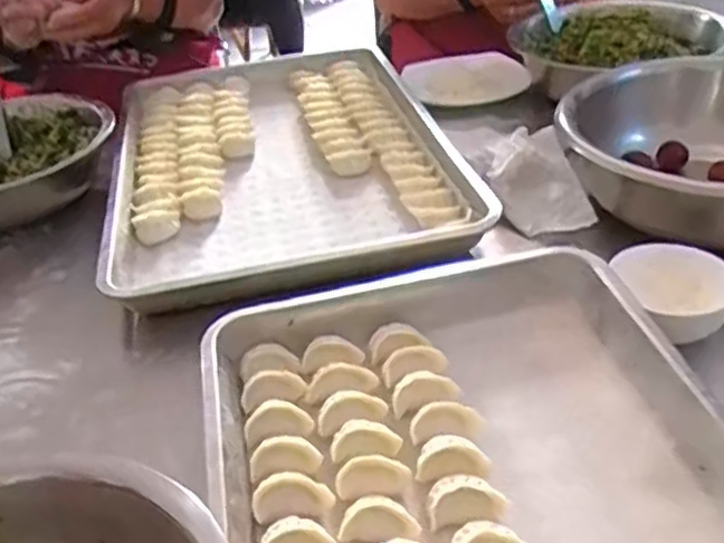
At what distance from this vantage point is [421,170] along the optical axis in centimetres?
85.6

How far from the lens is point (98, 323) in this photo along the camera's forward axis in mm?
711

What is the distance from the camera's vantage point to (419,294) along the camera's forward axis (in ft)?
2.18

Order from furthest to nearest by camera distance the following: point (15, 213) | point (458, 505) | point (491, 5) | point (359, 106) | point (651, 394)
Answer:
point (491, 5) → point (359, 106) → point (15, 213) → point (651, 394) → point (458, 505)

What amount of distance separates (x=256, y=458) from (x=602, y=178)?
0.46m

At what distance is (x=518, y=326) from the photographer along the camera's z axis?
25.10 inches

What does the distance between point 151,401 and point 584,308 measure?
0.38 meters

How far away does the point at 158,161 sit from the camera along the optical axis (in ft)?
3.04

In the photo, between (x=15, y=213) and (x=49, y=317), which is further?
(x=15, y=213)

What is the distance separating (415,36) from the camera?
1354 millimetres

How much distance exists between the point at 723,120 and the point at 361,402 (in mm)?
509

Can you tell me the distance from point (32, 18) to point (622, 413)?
0.94 meters

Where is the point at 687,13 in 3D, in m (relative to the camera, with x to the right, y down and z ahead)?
(0.439, -0.348, 1.031)

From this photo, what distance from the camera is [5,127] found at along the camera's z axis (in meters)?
1.01

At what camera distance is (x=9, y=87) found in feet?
3.75

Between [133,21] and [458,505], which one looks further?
[133,21]

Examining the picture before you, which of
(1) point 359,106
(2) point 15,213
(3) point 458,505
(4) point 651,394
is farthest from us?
(1) point 359,106

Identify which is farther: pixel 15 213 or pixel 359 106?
pixel 359 106

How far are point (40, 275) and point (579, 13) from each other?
819 mm

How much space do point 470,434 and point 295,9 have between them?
2.07 m

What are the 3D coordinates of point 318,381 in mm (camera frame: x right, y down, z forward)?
(-34, 87, 590)

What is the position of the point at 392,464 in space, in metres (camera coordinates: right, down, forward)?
(0.021, 0.134, 0.520)

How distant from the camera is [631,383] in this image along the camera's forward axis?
57.2 centimetres
